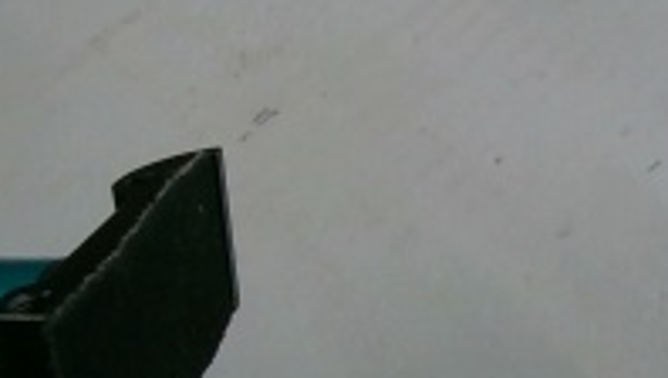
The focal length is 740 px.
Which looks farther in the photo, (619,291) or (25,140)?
(25,140)

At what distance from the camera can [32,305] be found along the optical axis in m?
0.071

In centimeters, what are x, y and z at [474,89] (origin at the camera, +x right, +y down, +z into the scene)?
(4.5, -3.2, 22.8)

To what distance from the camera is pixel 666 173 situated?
0.616 feet

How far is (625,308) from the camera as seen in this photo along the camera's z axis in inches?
6.67

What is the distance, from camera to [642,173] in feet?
0.624

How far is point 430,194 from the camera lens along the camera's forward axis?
0.209 metres

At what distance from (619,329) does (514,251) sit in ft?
0.111

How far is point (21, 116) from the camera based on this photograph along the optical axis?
29.2cm

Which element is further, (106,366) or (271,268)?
(271,268)

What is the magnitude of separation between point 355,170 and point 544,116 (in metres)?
0.059

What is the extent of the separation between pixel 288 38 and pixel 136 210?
0.195 metres

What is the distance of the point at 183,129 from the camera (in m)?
0.258

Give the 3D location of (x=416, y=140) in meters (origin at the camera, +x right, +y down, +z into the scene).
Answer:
(0.026, -0.015, 0.223)

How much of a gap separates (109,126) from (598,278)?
0.586 feet

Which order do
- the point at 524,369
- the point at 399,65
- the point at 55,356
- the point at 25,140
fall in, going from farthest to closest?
the point at 25,140 > the point at 399,65 > the point at 524,369 > the point at 55,356

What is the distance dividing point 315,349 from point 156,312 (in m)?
0.109

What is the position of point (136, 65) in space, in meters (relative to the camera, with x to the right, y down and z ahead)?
(-0.073, -0.047, 0.290)

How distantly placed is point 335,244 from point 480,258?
4.2 cm

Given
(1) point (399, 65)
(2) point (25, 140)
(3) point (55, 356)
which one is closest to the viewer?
(3) point (55, 356)

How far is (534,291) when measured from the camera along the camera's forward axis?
180mm

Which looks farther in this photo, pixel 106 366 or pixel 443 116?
pixel 443 116

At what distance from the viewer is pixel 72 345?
7.1 centimetres
